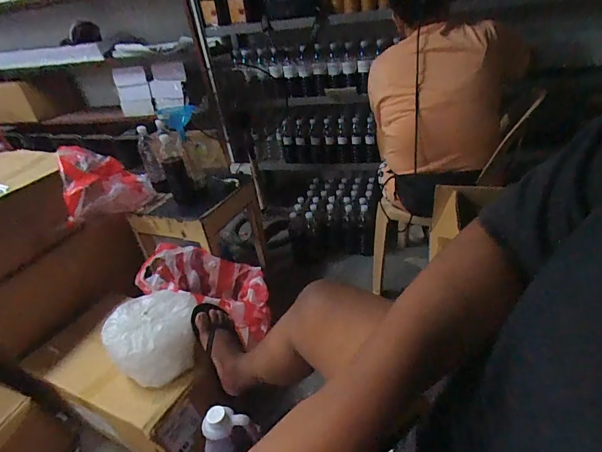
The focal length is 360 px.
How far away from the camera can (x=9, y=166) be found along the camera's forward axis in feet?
3.987

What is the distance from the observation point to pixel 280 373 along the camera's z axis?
2.594 feet

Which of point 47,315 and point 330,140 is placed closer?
point 47,315

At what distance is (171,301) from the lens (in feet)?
3.406

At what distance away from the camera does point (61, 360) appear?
1138 mm

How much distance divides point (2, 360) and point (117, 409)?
1.375 feet

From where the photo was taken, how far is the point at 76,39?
1.970 meters

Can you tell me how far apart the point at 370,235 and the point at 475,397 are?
1.305 meters

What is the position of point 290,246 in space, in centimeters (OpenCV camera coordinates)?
(-4.6, 9.8, 172.6)

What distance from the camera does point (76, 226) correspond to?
4.063ft

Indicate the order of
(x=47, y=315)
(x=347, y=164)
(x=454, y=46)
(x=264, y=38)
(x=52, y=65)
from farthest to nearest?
(x=52, y=65)
(x=347, y=164)
(x=264, y=38)
(x=47, y=315)
(x=454, y=46)

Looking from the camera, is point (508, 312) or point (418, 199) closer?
point (508, 312)

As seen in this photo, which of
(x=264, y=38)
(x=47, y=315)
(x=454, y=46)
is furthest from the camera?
(x=264, y=38)

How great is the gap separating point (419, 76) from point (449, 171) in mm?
277

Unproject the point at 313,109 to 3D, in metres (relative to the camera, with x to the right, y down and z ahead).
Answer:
(0.059, -0.519, 1.596)

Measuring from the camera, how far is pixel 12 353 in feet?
3.571

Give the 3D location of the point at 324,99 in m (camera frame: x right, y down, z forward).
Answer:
(0.103, -0.542, 1.533)

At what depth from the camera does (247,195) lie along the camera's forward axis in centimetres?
141.1

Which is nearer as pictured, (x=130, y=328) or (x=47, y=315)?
(x=130, y=328)

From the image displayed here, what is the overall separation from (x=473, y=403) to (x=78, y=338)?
1.247 meters

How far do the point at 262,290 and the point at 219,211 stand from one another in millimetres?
393

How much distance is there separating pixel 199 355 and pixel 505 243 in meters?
0.876

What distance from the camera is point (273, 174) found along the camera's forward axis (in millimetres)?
1847
